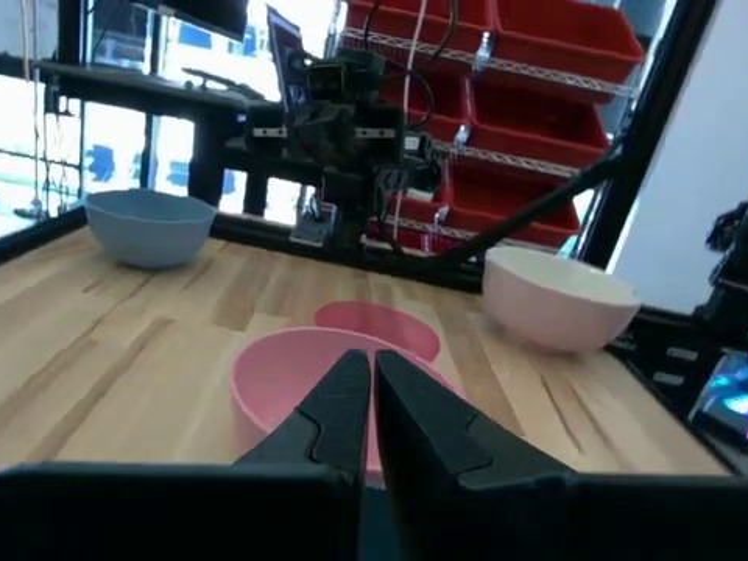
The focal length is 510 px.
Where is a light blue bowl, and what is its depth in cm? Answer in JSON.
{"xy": [148, 225], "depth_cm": 55.2}
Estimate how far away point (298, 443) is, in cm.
6.4
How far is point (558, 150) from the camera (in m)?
2.084
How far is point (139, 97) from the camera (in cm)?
105.1
